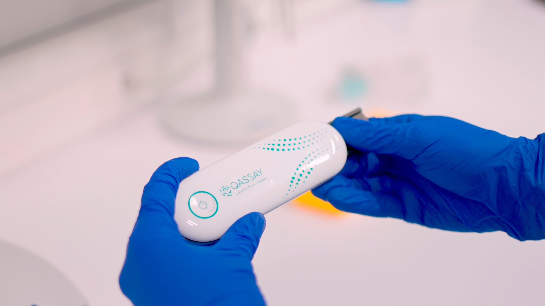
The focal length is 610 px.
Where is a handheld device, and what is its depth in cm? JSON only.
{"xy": [259, 178], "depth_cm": 35.1}
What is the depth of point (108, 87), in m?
0.519
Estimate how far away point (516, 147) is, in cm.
37.7
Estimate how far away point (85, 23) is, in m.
0.491
